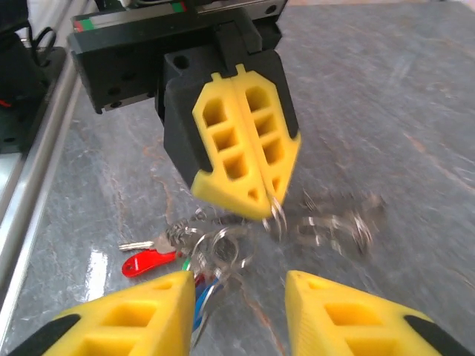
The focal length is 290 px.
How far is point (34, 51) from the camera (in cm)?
35.5
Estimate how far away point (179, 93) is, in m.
0.109
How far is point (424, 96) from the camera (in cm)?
38.8
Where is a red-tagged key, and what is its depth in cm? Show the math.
Pixel: (145, 259)
Endpoints: (143, 250), (151, 269)
Span in the image = sqrt((151 - 143)^2 + (269 - 250)^2) = 21 px
Physical span: about 1.7 cm
Distance = focal length * physical span / span in the image = 290 * 1.7 / 21 = 23.5 cm
